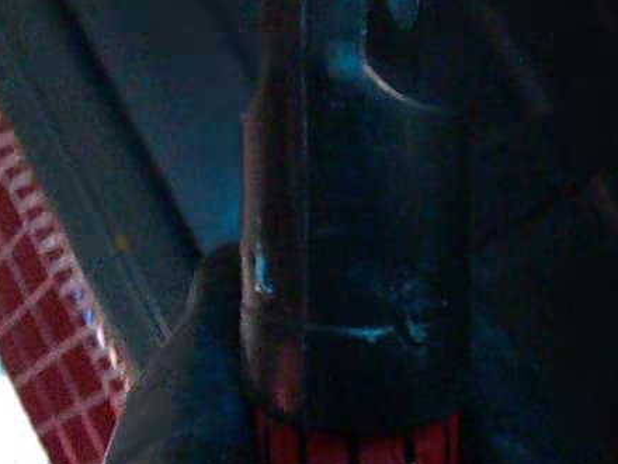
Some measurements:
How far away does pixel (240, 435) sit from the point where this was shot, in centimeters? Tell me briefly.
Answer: Seen from the camera, pixel (240, 435) lies at a depth of 6.0 cm.
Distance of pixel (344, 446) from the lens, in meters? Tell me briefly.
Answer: Pixel (344, 446) sits 0.056 m from the camera.
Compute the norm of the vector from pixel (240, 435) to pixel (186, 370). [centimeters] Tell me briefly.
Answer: In the real scene, pixel (240, 435) and pixel (186, 370) are separated by 1.0 cm, point to point.
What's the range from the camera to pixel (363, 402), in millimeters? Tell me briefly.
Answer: Pixel (363, 402) lies at roughly 55 mm from the camera.
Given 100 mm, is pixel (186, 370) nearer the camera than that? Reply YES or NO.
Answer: YES
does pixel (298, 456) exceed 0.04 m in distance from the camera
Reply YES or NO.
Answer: YES
